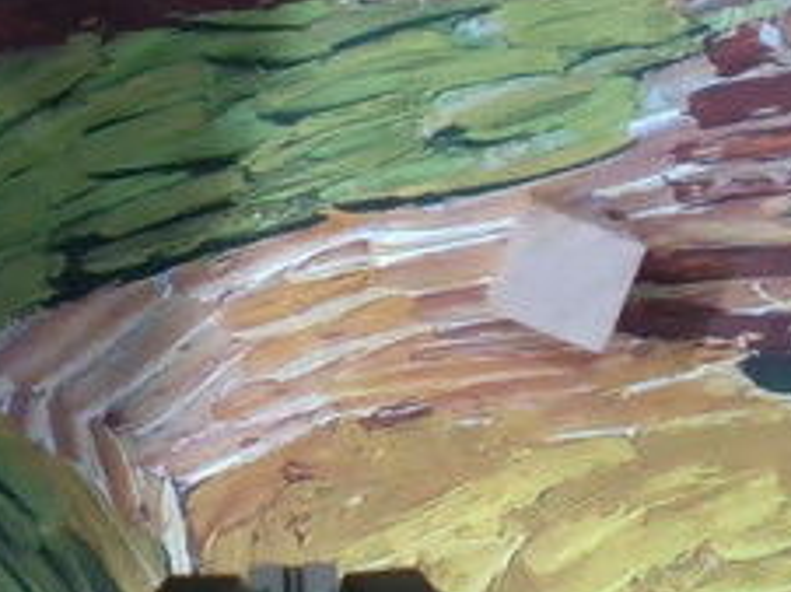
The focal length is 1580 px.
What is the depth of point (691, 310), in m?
0.42
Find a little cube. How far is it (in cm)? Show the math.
Pixel: (568, 274)
Endpoints: (505, 243), (629, 293)
Size in the image = √((629 - 505)² + (293 - 243)²) = 134 px
Real size ≈ 3.3 cm
Distance from the camera = focal length × real size / size in the image = 1580 × 3.3 / 134 = 38.9 cm
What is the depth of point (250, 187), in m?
0.43
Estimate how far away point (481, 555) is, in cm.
42.8
